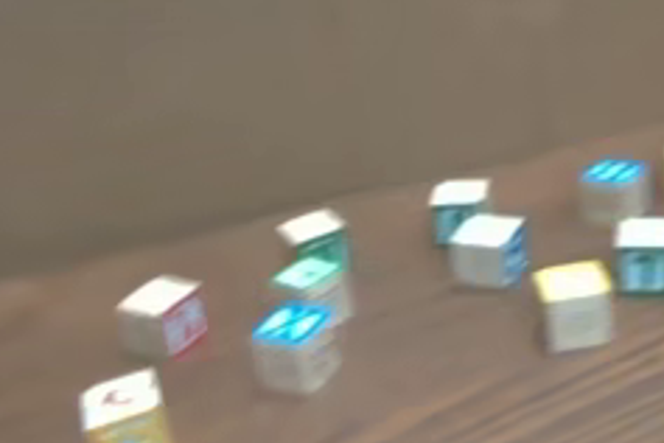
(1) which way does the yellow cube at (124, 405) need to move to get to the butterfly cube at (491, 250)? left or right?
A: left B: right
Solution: B
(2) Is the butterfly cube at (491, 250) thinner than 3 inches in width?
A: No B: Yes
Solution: B
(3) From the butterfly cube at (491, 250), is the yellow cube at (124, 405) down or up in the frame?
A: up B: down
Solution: B
